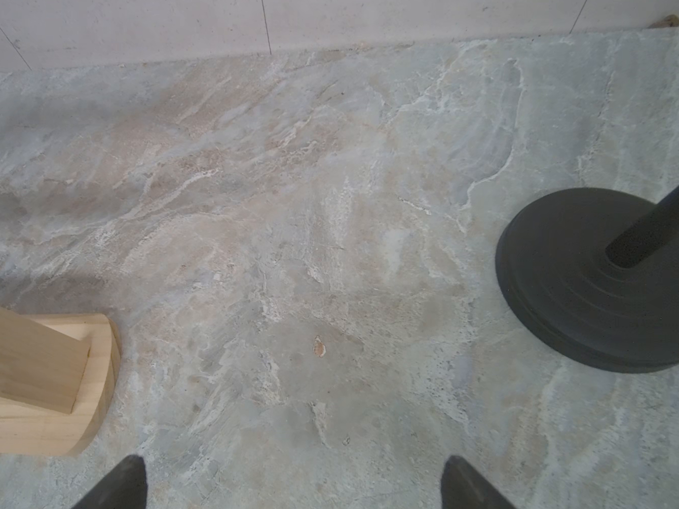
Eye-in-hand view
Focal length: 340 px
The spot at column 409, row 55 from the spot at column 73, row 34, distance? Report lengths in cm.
38.8
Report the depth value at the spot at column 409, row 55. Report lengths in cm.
35.8
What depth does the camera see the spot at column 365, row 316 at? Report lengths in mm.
232
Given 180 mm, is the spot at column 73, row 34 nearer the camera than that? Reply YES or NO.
NO.
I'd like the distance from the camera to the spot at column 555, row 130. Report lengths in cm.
30.4
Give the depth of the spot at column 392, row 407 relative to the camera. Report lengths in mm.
206
